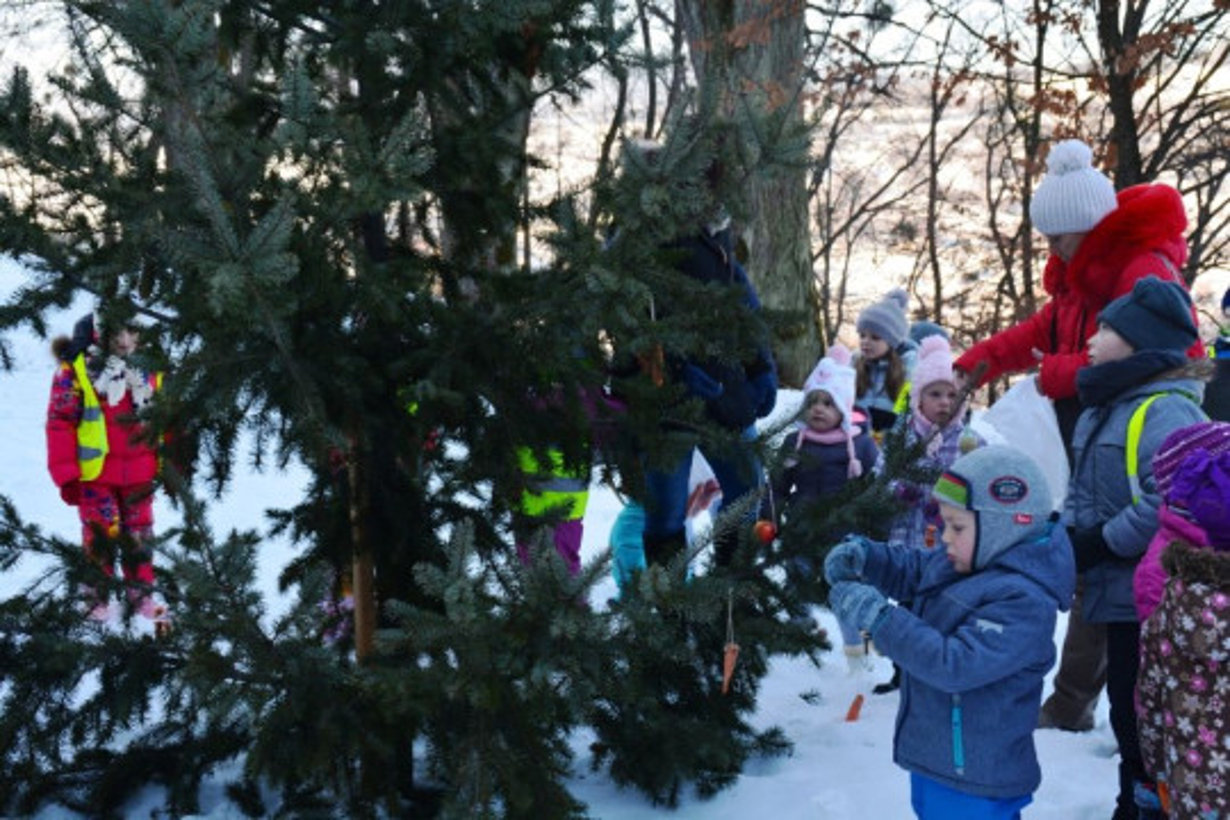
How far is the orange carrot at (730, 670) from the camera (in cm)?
332.9
